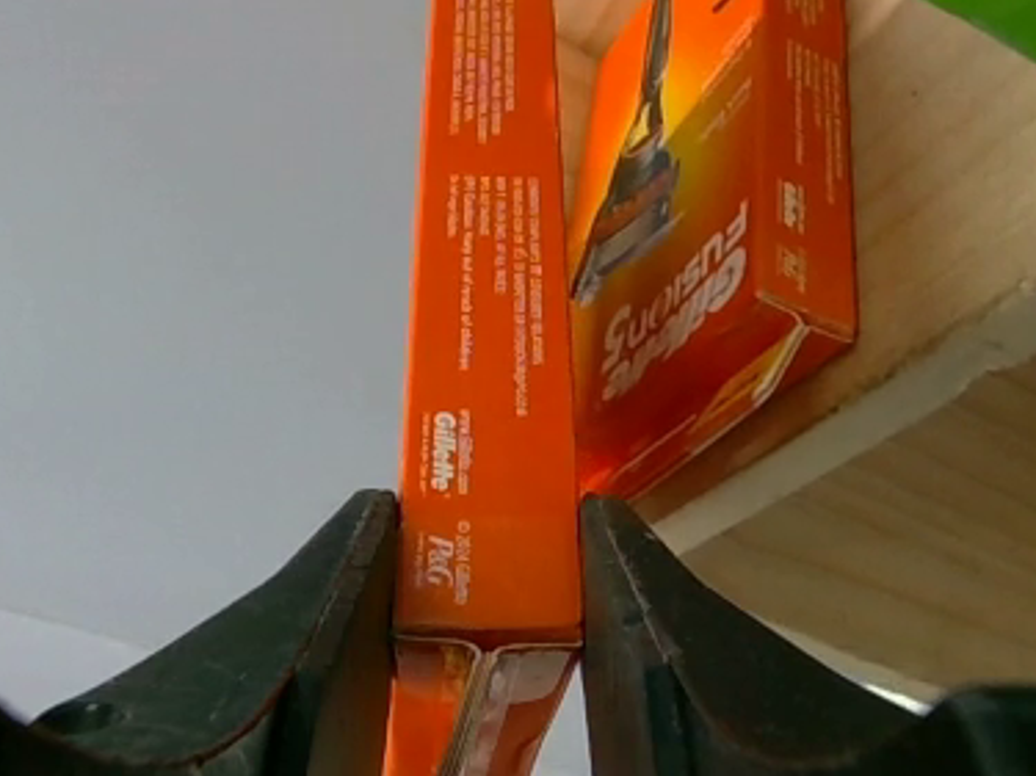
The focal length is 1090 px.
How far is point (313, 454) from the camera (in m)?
0.68
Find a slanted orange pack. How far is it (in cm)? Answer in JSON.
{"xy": [487, 608], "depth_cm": 12.9}
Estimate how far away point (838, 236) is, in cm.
23.0
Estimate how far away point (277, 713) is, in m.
0.07
